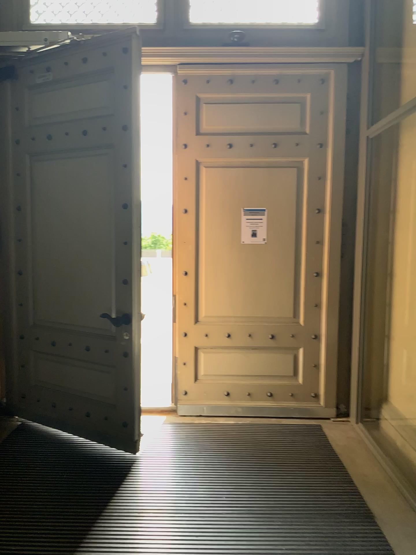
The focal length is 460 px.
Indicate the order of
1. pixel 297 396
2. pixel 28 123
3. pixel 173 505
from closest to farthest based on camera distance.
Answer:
pixel 173 505
pixel 28 123
pixel 297 396

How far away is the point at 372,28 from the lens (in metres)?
3.53

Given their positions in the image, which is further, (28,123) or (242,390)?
(242,390)

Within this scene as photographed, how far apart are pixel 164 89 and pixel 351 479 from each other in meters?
3.17

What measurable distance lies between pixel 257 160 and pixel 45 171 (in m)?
1.68

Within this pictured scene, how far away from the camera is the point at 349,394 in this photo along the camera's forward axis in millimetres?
3867

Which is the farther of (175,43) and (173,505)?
(175,43)

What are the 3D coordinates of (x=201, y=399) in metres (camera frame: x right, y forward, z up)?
(-0.05, 3.96, -1.09)

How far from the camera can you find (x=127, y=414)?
326 cm

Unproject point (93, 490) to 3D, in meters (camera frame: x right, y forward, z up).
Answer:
(-0.69, 2.80, -1.32)

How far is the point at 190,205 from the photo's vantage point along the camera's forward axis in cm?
383

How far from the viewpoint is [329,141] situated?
12.3 feet

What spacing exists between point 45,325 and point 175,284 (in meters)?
1.09

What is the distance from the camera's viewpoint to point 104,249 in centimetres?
331

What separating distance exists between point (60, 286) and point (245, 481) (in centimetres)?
194

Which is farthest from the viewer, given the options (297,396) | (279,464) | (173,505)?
(297,396)

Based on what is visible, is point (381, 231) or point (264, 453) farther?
point (381, 231)

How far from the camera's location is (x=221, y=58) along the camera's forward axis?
367cm

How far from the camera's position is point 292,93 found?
12.2ft

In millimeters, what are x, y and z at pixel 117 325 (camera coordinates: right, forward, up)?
(-636, 3262, -379)

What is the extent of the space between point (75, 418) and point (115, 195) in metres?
1.73

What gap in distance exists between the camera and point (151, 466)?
10.1ft

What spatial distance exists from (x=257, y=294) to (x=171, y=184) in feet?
3.85
